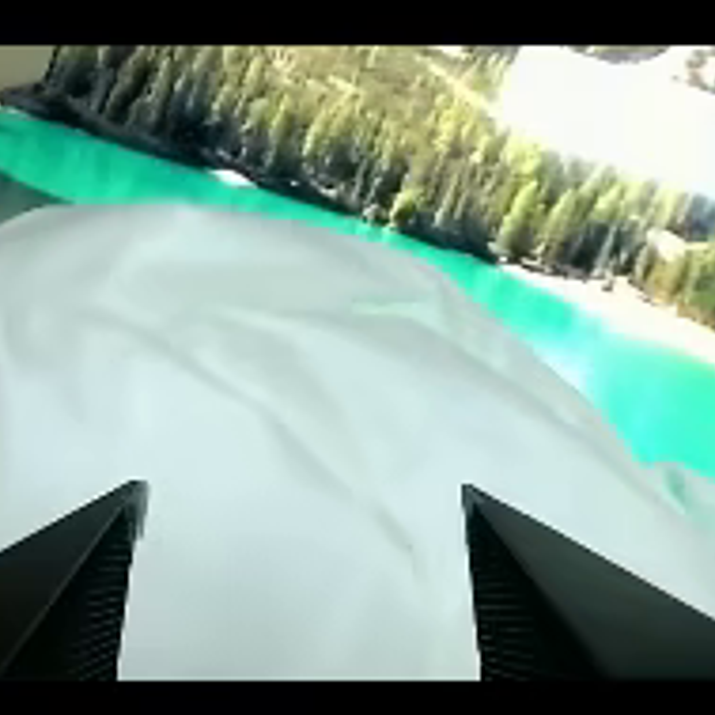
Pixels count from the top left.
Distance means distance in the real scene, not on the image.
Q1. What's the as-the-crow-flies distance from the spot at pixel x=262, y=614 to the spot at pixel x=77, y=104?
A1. 238 mm

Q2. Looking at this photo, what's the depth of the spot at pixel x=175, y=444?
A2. 335 mm

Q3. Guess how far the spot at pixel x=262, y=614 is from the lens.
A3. 322 mm

